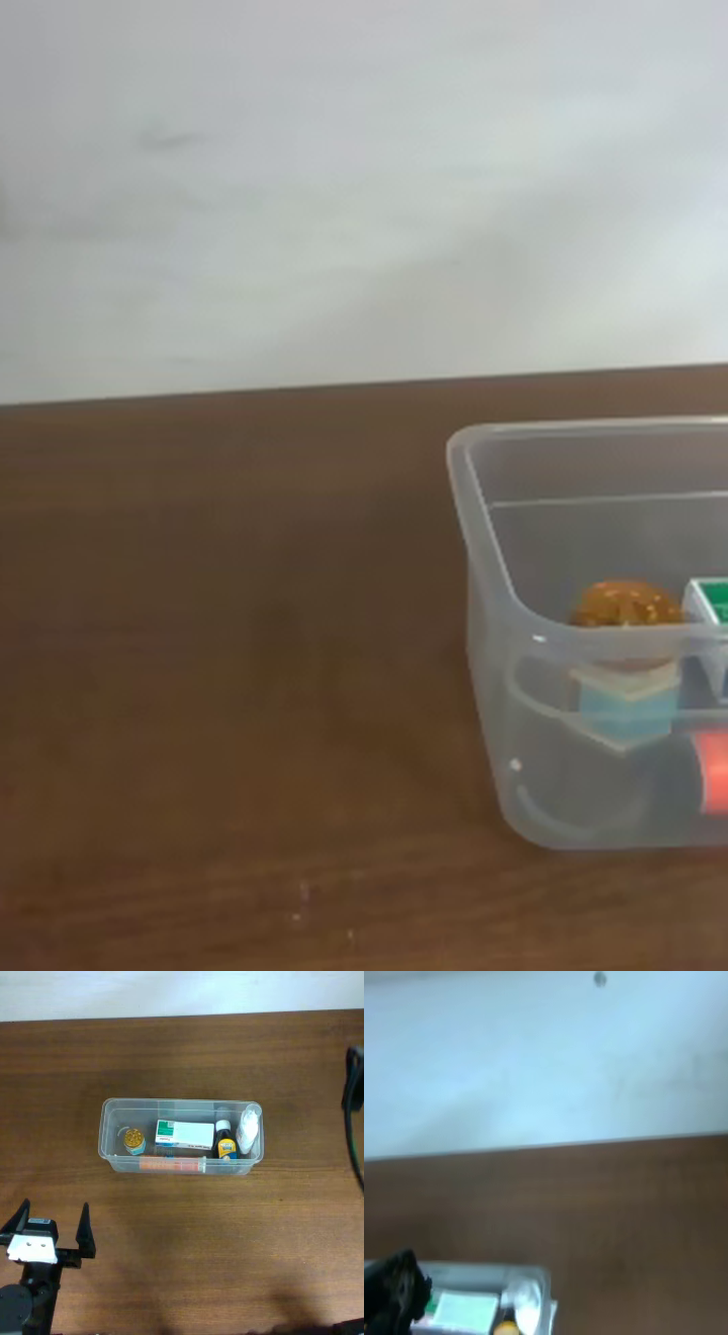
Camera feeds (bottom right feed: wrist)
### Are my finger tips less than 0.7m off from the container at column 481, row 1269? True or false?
true

